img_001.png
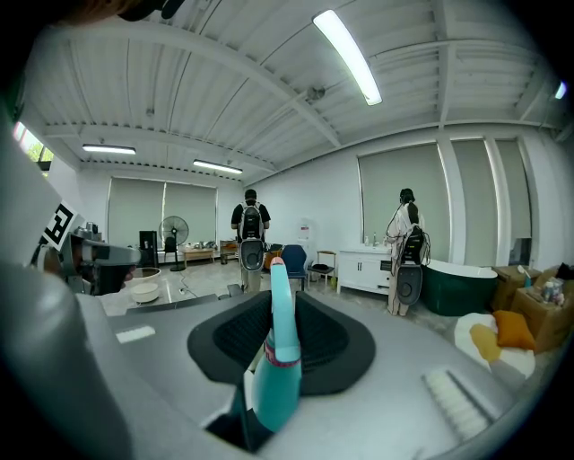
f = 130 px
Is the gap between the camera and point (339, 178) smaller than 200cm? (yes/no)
no
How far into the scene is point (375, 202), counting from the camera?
about 211cm
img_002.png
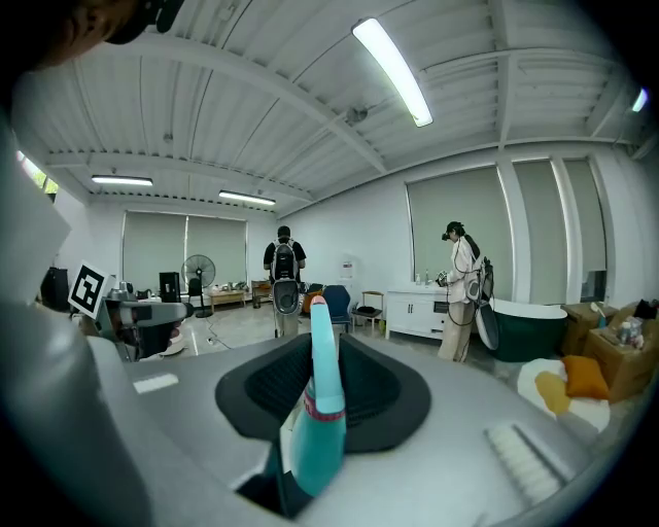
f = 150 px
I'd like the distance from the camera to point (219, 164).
about 200cm
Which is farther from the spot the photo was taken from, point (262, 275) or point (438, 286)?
point (262, 275)
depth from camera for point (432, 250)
about 210cm
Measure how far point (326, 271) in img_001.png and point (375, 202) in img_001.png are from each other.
about 147cm
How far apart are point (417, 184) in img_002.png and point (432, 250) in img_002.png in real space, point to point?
about 112cm
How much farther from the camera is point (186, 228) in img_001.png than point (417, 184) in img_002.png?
83cm
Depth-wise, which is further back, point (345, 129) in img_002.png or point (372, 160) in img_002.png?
point (372, 160) in img_002.png
